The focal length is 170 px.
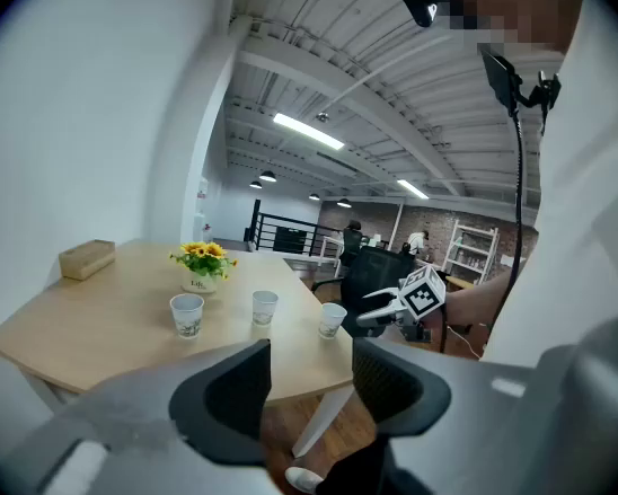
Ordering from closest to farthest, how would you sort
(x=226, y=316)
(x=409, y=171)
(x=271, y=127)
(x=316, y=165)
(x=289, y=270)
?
(x=226, y=316)
(x=289, y=270)
(x=271, y=127)
(x=409, y=171)
(x=316, y=165)

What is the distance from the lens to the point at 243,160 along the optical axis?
458.5 centimetres

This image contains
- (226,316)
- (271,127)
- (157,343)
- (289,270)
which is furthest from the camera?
(271,127)

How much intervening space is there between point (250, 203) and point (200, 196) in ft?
10.245

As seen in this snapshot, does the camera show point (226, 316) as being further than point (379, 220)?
No

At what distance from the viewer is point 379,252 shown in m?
1.295

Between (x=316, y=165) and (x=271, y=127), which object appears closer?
(x=271, y=127)

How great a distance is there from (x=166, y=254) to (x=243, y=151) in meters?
4.510

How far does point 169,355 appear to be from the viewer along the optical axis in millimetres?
252

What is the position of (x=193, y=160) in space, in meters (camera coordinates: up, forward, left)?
(0.699, 1.120, 0.915)

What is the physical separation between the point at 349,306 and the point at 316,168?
4.510m

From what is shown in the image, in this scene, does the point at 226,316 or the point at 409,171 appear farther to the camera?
the point at 409,171

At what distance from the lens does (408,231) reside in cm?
463.9

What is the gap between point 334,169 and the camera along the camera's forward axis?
4.552 m

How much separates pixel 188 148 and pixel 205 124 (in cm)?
31.7

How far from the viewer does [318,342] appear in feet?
1.438

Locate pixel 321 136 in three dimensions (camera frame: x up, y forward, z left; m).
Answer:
(1.654, 2.298, -0.198)

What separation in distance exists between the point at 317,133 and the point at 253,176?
122.97 inches

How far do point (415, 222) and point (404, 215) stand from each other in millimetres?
435

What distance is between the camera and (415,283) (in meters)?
0.289

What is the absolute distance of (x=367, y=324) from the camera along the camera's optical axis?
345 mm

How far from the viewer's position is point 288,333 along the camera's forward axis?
0.445 meters

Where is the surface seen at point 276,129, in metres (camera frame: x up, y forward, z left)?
(2.498, 3.149, 0.664)
